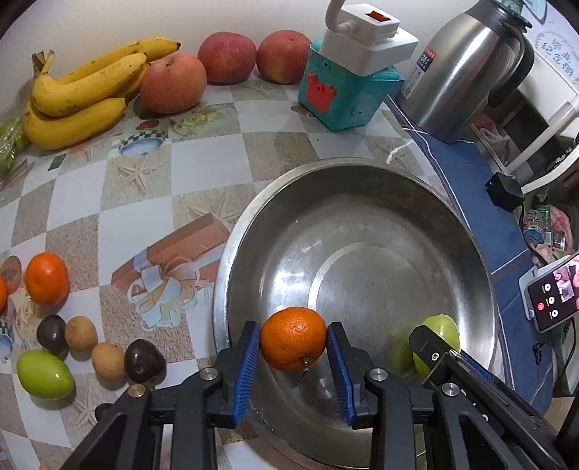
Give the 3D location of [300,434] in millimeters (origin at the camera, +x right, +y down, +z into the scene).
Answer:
(7, 116, 108)

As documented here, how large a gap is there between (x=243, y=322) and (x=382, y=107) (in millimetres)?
337

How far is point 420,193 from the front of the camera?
197mm

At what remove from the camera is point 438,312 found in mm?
181

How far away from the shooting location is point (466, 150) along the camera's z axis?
0.331 meters

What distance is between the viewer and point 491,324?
152 mm

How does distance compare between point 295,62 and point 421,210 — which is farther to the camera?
point 295,62

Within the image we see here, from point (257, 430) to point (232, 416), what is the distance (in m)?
0.062

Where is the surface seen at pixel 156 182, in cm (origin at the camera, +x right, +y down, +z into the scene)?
(-11.0, -4.6, 18.0)

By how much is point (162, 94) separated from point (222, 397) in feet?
0.821

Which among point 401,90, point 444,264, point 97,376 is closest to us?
point 97,376

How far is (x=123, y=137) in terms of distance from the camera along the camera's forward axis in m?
0.196

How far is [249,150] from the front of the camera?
0.212m

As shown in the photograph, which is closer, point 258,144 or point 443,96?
point 258,144

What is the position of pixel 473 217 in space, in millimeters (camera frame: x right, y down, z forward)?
(237, -30, 250)

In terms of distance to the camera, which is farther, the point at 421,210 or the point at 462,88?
the point at 462,88

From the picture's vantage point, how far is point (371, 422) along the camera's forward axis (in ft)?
0.182

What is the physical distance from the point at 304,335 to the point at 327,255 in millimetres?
85

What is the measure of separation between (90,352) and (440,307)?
0.287 metres

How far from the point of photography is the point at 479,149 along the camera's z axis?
14.04 inches

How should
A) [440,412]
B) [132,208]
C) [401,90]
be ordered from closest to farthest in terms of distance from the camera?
1. [440,412]
2. [132,208]
3. [401,90]

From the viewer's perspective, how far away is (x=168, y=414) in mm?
55

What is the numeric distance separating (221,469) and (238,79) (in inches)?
15.14
